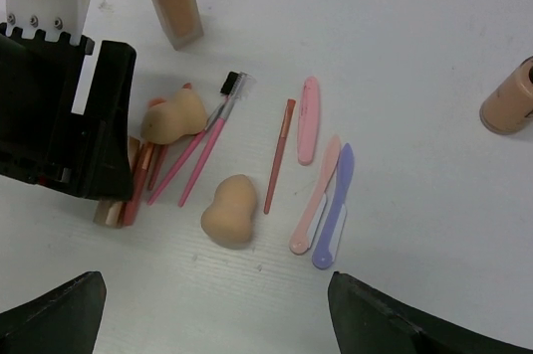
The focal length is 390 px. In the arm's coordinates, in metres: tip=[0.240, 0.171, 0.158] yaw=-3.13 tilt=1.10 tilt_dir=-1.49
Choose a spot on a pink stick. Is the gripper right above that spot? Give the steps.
Pink stick: at (307, 133)
Where the gripper would land: (244, 301)
Offset right in the picture ≈ 0.055 m
Offset up in the picture ≈ 0.136 m
Picture right, in the arm's axes = (cos(yaw), sin(yaw)) = (cos(-3.13), sin(-3.13)) = (-1.000, -0.012)
Picture up, in the arm's axes = (-sin(yaw), cos(yaw)) = (0.012, -1.000)
Move = offset right × picture right + offset up × picture up = 0.055 × (-1.000, -0.012) + 0.136 × (0.012, -1.000) = (-0.053, -0.137) m
New position = tip + move = (0.240, 0.171) + (-0.053, -0.137) = (0.187, 0.034) m
Distance to move = √((-0.053)² + (-0.137)²) = 0.147 m
Lined up (within 0.02 m)? 0.147 ≥ 0.02, so no
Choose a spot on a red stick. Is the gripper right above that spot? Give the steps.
Red stick: at (277, 153)
Where the gripper would land: (244, 301)
Offset right in the picture ≈ 0.030 m
Offset up in the picture ≈ 0.121 m
Picture right, in the arm's axes = (cos(yaw), sin(yaw)) = (cos(-3.13), sin(-3.13)) = (-1.000, -0.012)
Picture up, in the arm's axes = (-sin(yaw), cos(yaw)) = (0.012, -1.000)
Move = offset right × picture right + offset up × picture up = 0.030 × (-1.000, -0.012) + 0.121 × (0.012, -1.000) = (-0.029, -0.121) m
New position = tip + move = (0.240, 0.171) + (-0.029, -0.121) = (0.211, 0.050) m
Distance to move = √((-0.029)² + (-0.121)²) = 0.124 m
Lined up (within 0.02 m)? 0.124 ≥ 0.02, so no
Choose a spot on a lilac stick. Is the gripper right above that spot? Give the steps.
Lilac stick: at (336, 202)
Where the gripper would land: (244, 301)
Offset right in the picture ≈ 0.074 m
Offset up in the picture ≈ 0.077 m
Picture right, in the arm's axes = (cos(yaw), sin(yaw)) = (cos(-3.13), sin(-3.13)) = (-1.000, -0.012)
Picture up, in the arm's axes = (-sin(yaw), cos(yaw)) = (0.012, -1.000)
Move = offset right × picture right + offset up × picture up = 0.074 × (-1.000, -0.012) + 0.077 × (0.012, -1.000) = (-0.073, -0.078) m
New position = tip + move = (0.240, 0.171) + (-0.073, -0.078) = (0.167, 0.093) m
Distance to move = √((-0.073)² + (-0.078)²) = 0.107 m
Lined up (within 0.02 m)? 0.107 ≥ 0.02, so no
